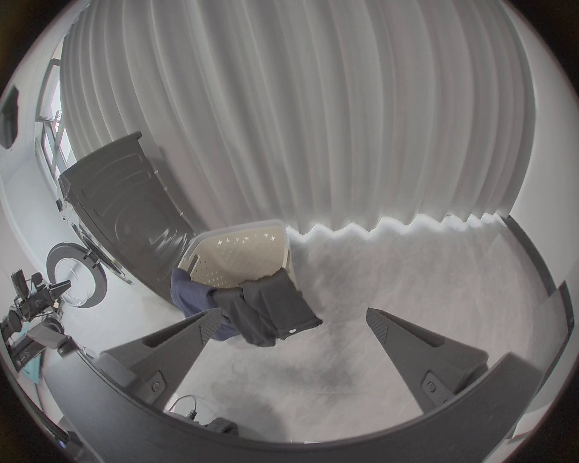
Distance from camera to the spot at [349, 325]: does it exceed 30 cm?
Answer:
Yes
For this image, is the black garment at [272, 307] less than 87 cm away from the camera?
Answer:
Yes
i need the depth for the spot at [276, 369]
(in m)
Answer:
0.455 m
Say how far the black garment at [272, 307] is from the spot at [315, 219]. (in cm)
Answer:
62.8 cm
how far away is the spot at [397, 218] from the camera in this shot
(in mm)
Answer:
823 mm
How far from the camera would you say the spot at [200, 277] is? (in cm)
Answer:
54.4 cm
